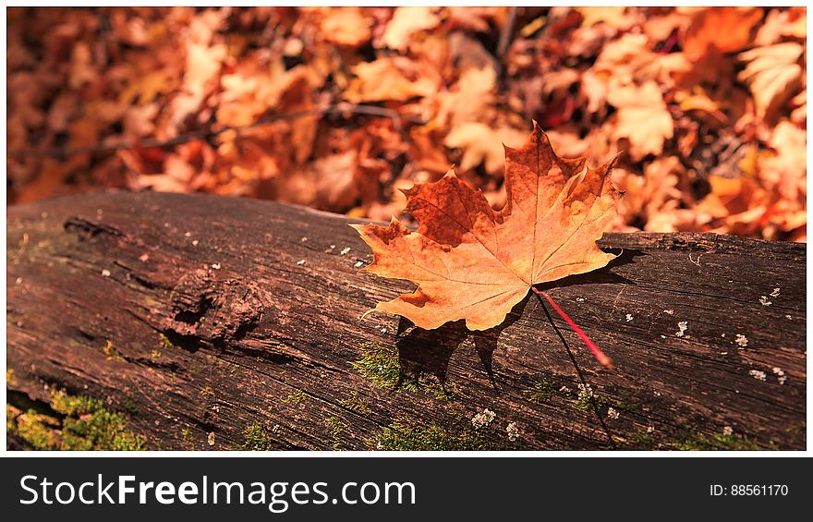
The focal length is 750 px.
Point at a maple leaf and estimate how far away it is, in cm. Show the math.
Position in the image: (493, 240)
Edges: (371, 310), (612, 187)
Span in the image = sqrt((612 - 371)^2 + (310 - 187)^2) = 271 px
Actual span: about 12.5 cm
Distance from the camera = focal length * actual span / span in the image = 750 * 12.5 / 271 = 34.6 cm
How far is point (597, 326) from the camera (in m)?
0.330
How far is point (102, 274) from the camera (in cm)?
45.1
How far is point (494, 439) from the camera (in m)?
0.326
